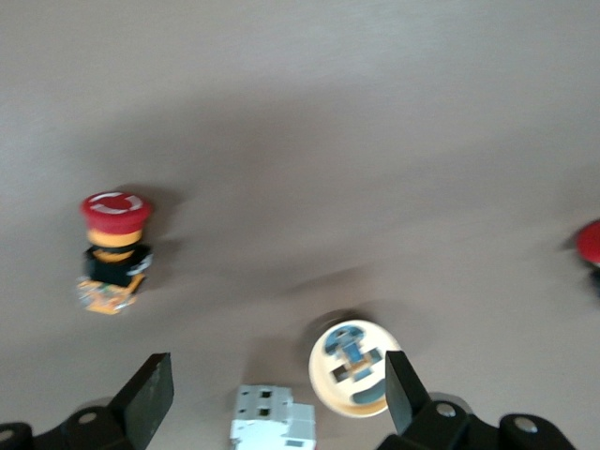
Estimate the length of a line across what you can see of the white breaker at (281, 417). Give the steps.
Physical size: about 6.8 cm
Edge pixels: (233, 417), (314, 417)
Apparent size = 314 - 233 = 81 px
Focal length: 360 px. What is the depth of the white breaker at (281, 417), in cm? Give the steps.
Depth = focal length * physical size / apparent size = 360 * 6.8 / 81 = 30.2 cm
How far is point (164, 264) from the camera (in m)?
0.263
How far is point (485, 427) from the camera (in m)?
0.103
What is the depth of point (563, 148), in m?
0.234
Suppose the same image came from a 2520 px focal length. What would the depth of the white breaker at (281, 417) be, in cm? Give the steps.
Depth = focal length * physical size / apparent size = 2520 * 6.8 / 81 = 211.6 cm
